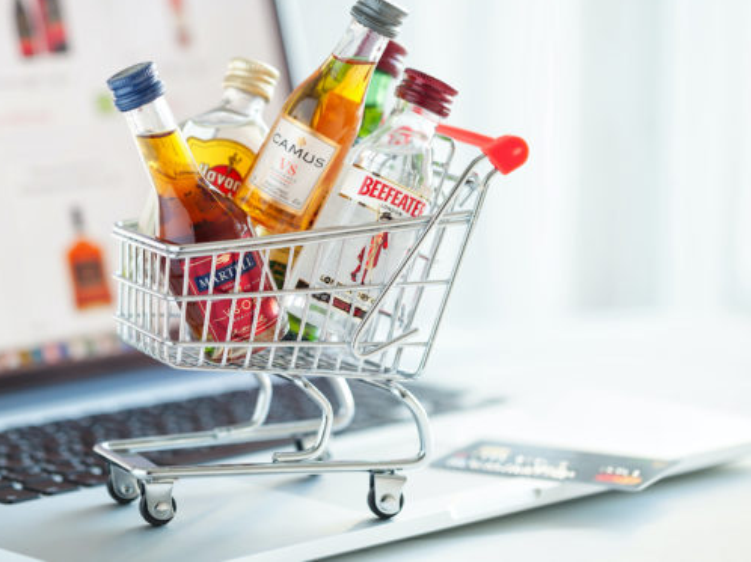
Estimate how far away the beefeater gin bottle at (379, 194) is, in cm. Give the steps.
Opposite edges: (439, 79), (306, 340)
True size ≈ 11.4 cm
Apparent size = √((439 − 306)² + (340 − 79)²) = 293 px
Focal length ≈ 2140 px
Depth = focal length × true size / apparent size = 2140 × 11.4 / 293 = 83.3 cm
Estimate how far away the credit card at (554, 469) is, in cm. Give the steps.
Opposite edges: (450, 452), (663, 476)
True size ≈ 9.0 cm
Apparent size = √((663 − 450)² + (476 − 452)²) = 214 px
Depth = focal length × true size / apparent size = 2140 × 9.0 / 214 = 90.0 cm
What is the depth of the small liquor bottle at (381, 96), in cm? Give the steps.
Opposite edges: (394, 40), (358, 141)
True size ≈ 4.4 cm
Apparent size = √((394 − 358)² + (141 − 40)²) = 107 px
Depth = focal length × true size / apparent size = 2140 × 4.4 / 107 = 88.0 cm
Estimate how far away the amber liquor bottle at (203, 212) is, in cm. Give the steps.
Opposite edges: (133, 65), (245, 355)
True size ≈ 12.1 cm
Apparent size = √((245 − 133)² + (355 − 65)²) = 311 px
Depth = focal length × true size / apparent size = 2140 × 12.1 / 311 = 83.3 cm
